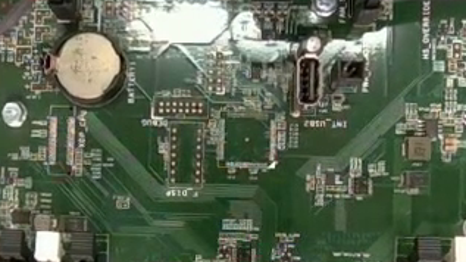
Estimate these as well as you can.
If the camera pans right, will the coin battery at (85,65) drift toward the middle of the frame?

no

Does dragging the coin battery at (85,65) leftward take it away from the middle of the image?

yes

